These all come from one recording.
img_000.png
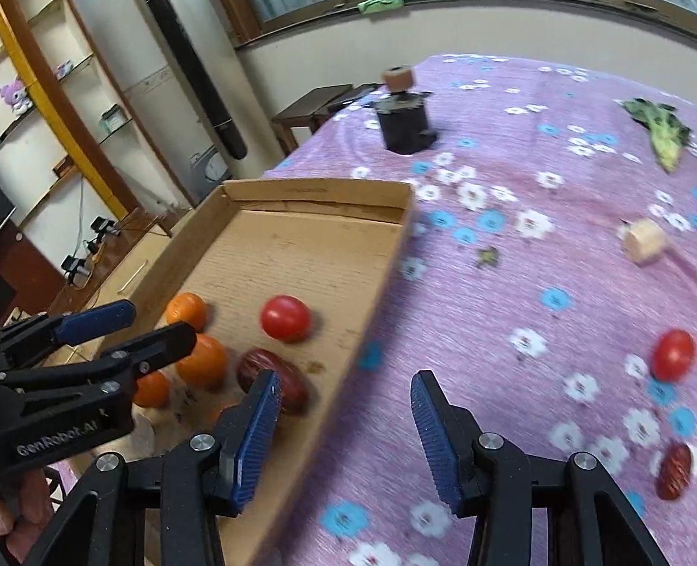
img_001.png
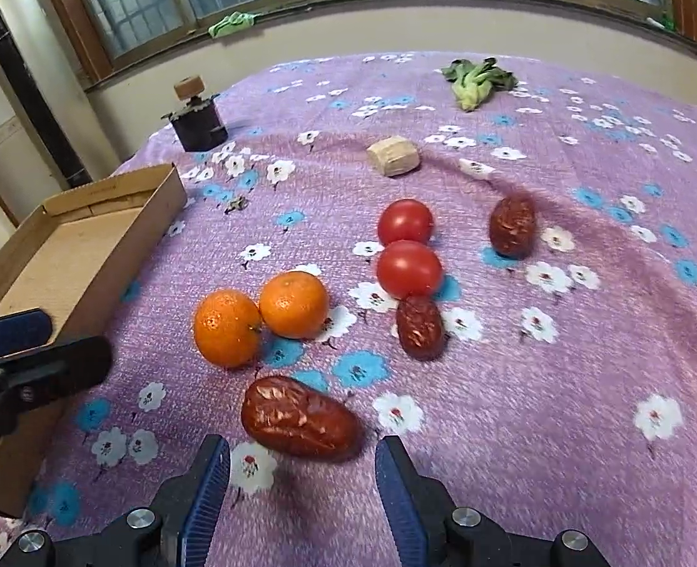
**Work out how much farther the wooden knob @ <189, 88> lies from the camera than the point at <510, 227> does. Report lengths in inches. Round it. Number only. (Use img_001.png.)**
7

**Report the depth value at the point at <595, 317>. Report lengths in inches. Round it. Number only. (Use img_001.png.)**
7

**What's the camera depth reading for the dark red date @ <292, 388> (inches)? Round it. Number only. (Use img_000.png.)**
7

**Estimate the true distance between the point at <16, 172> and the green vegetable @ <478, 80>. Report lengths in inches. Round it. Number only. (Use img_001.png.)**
87

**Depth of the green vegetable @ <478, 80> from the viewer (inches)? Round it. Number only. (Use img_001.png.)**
15

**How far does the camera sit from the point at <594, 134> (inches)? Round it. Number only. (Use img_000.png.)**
11

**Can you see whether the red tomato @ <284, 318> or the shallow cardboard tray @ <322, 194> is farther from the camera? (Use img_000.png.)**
shallow cardboard tray

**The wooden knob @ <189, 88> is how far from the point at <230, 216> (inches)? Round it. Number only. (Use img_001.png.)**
9

